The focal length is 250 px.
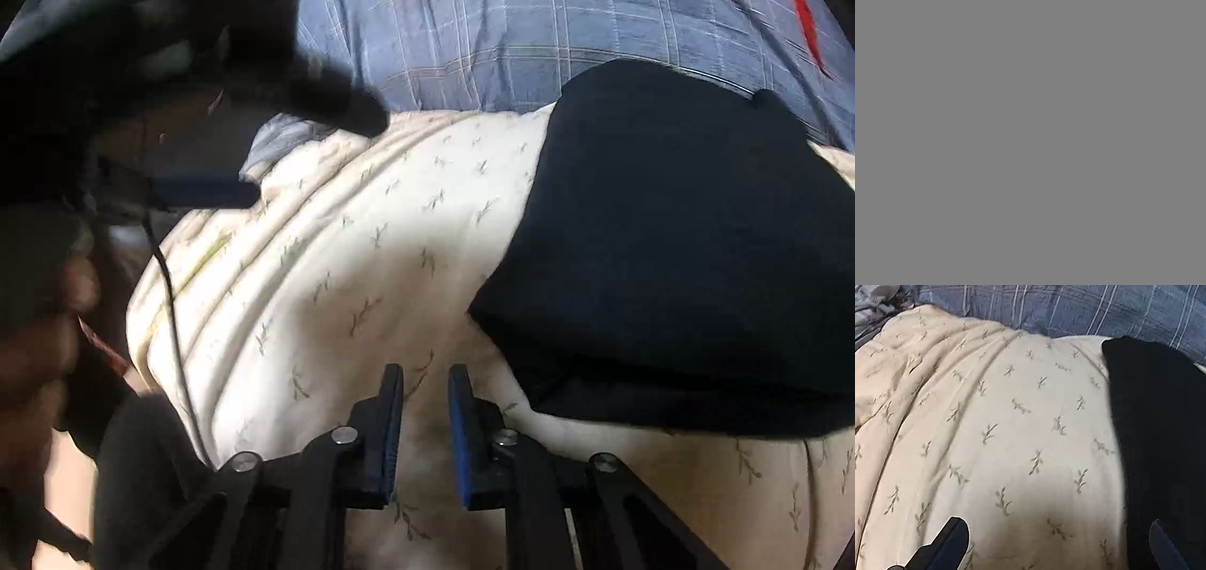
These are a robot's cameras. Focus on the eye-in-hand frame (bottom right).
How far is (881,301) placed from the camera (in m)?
0.359

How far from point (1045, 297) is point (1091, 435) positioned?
0.894ft

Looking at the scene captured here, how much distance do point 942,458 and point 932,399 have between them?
78 millimetres

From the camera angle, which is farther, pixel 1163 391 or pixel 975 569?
pixel 1163 391

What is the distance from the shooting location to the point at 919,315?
39.0 centimetres

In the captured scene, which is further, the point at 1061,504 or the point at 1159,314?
the point at 1159,314

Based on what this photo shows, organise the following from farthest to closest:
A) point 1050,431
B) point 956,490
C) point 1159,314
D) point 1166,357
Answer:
point 1159,314 > point 1166,357 > point 1050,431 > point 956,490

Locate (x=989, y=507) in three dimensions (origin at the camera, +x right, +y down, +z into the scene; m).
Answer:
(-0.036, 0.067, 0.205)

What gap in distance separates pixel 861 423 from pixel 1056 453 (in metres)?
0.214

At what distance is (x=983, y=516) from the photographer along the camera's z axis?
0.199 meters

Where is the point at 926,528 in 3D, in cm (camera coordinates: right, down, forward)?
(-8.7, 7.9, 18.3)

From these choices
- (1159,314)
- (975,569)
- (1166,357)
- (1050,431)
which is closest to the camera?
(975,569)

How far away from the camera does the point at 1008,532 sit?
7.68 inches

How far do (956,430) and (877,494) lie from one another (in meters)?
0.101

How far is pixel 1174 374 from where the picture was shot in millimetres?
303

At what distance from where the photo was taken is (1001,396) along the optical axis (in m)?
0.291

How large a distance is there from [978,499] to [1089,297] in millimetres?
374

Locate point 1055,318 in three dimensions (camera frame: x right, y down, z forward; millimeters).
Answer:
(40, -197, 427)

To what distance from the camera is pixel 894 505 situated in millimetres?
187

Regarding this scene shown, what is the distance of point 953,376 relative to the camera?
0.297m

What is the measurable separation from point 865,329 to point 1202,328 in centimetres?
61.3

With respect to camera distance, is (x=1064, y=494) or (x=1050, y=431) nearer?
(x=1064, y=494)

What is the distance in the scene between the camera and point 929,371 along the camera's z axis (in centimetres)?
29.3
